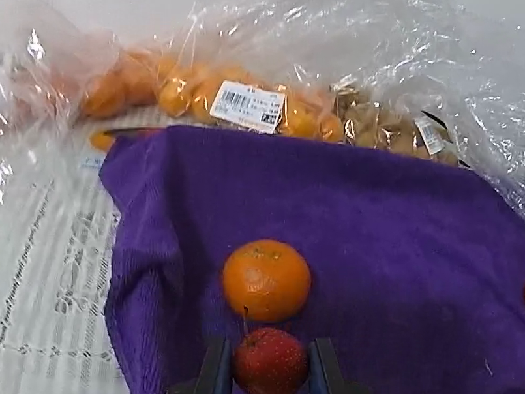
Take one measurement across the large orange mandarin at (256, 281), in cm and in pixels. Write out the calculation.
Physical size ≈ 4.1 cm
Edge pixels: (222, 281), (310, 281)
Size in the image = 310 − 222 = 88 px
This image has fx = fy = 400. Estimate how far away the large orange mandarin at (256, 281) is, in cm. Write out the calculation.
Depth = focal length × physical size ÷ size in the image = 400 × 4.1 ÷ 88 = 18.6 cm
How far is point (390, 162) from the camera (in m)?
0.292
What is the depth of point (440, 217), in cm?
30.4
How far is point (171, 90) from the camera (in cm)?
32.2
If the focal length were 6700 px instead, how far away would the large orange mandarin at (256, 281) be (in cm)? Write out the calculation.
Depth = focal length × physical size ÷ size in the image = 6700 × 4.1 ÷ 88 = 312.2 cm
